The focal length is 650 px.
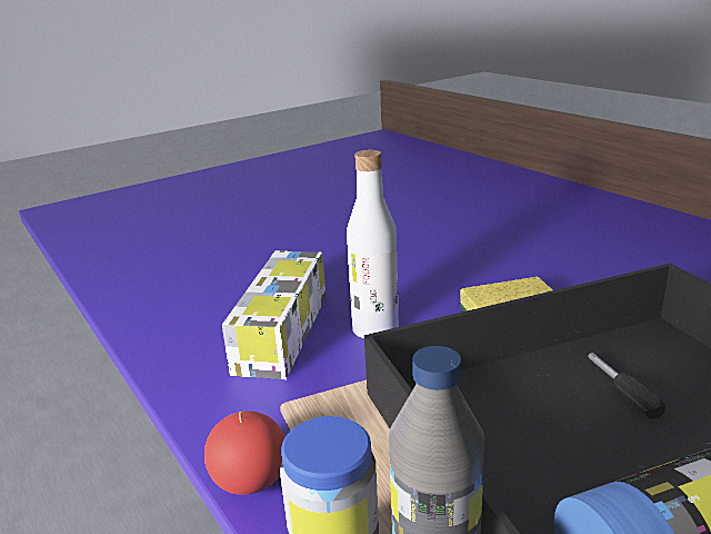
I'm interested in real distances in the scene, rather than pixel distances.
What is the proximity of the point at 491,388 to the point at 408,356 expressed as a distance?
97 millimetres

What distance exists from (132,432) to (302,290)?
3.680 feet

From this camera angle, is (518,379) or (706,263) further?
(706,263)

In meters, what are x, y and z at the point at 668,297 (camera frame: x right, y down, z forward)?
(0.385, 0.038, 0.799)

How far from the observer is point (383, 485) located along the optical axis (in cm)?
58.6

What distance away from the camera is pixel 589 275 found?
0.943 meters

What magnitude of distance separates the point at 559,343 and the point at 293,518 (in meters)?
0.443

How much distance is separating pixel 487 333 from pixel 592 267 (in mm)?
322

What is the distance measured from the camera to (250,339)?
2.395 ft

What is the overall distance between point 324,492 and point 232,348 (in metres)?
0.341

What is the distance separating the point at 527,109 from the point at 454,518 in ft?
3.618

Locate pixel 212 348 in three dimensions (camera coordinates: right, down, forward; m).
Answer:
(-0.180, 0.103, 0.815)

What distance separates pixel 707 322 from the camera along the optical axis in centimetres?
74.8

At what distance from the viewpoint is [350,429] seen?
0.457 meters

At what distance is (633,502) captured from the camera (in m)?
0.438

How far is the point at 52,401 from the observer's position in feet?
6.068

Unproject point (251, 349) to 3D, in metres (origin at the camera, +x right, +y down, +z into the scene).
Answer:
(-0.118, 0.094, 0.736)

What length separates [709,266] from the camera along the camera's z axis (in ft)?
3.114

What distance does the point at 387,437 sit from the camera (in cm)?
64.4
